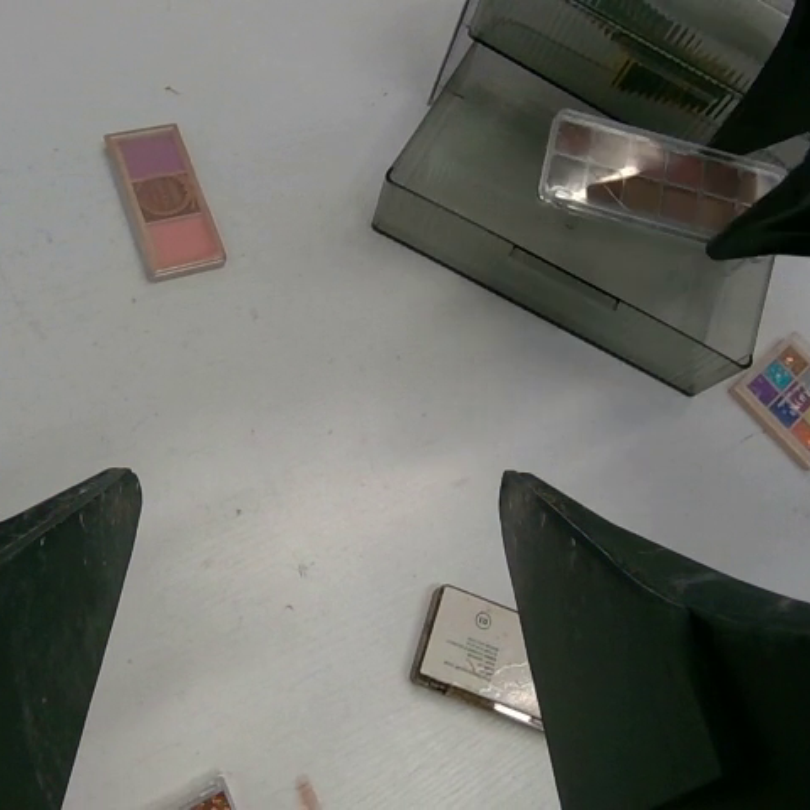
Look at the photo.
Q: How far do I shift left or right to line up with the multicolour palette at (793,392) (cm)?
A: 30.6 to the right
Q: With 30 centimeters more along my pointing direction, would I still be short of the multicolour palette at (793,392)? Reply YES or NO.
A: NO
